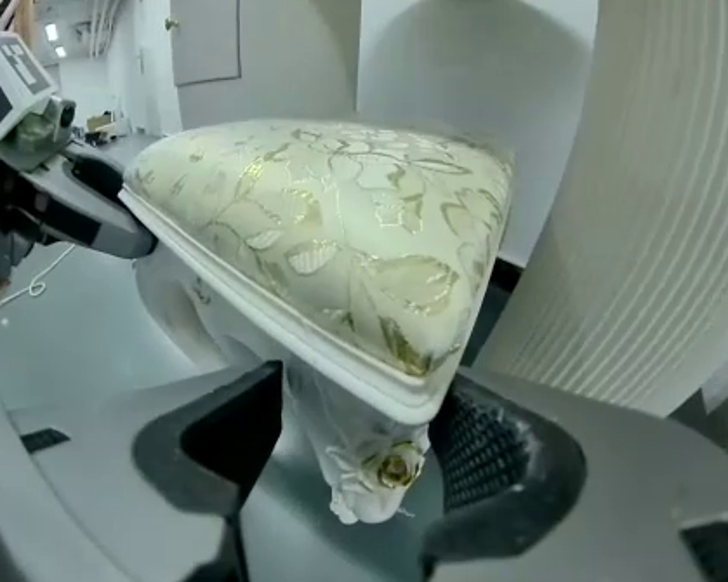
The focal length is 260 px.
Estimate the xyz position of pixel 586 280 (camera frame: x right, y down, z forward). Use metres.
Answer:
(0.240, 0.000, 0.239)

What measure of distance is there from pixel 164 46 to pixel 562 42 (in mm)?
2726

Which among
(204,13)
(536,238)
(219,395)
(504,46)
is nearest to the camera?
(219,395)

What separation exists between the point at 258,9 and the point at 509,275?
80.5 cm

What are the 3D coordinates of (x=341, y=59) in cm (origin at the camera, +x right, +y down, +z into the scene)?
(-4.1, -41.3, 35.8)

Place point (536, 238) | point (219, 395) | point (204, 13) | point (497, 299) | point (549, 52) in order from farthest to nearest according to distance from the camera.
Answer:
point (497, 299) > point (536, 238) > point (549, 52) > point (204, 13) > point (219, 395)

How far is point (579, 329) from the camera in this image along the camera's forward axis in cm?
25.7

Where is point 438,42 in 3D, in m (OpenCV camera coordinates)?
(0.187, -0.578, 0.437)

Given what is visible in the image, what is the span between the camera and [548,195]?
0.511 metres

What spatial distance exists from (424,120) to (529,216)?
36.3 cm

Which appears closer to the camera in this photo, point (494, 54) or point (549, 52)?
point (549, 52)

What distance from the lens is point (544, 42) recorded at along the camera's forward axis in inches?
12.62

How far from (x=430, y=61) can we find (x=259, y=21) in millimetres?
434

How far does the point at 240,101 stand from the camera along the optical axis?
0.321 m

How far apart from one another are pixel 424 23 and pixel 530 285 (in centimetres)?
64.5

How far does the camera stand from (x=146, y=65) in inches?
62.40

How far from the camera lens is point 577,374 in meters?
0.266

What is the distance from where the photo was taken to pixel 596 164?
188 millimetres

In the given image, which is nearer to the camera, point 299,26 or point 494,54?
point 299,26

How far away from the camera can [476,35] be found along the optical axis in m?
0.384

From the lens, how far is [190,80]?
302 mm

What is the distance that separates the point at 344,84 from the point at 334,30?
0.104 metres

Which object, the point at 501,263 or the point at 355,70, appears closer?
the point at 355,70
